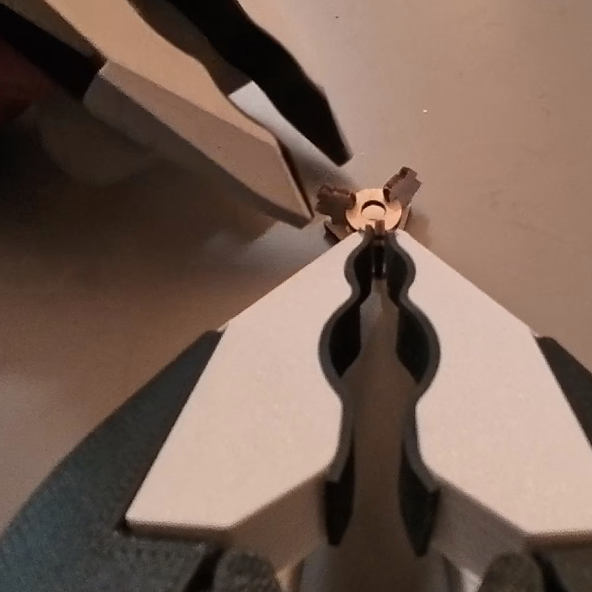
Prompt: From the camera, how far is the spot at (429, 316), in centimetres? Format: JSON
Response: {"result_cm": 9.6}

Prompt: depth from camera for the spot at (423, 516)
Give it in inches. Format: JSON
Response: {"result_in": 2.9}

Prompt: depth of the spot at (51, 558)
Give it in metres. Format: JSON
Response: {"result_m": 0.067}

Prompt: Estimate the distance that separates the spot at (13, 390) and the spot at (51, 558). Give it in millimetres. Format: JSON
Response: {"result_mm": 120}

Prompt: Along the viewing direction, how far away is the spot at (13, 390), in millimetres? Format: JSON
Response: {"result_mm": 174}

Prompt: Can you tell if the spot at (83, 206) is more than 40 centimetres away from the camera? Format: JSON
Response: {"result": false}

